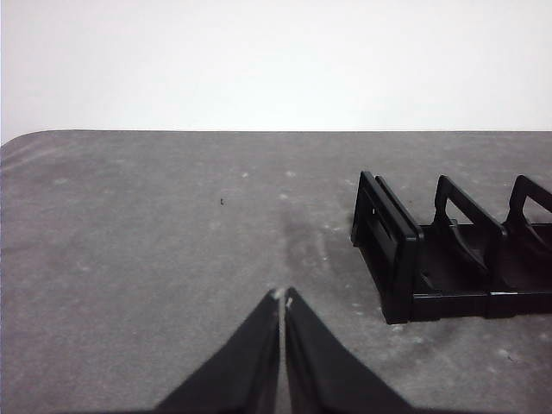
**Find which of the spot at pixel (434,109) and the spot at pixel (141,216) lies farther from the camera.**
the spot at pixel (434,109)

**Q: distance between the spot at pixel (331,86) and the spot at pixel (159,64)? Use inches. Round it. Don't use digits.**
twelve inches

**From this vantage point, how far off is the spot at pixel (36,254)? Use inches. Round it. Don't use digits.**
fifteen inches

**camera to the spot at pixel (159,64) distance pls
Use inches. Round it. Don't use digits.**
twenty-six inches

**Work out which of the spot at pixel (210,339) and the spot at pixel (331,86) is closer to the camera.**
the spot at pixel (210,339)

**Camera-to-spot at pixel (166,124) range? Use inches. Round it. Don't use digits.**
twenty-eight inches

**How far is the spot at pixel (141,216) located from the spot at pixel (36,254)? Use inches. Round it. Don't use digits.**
four inches

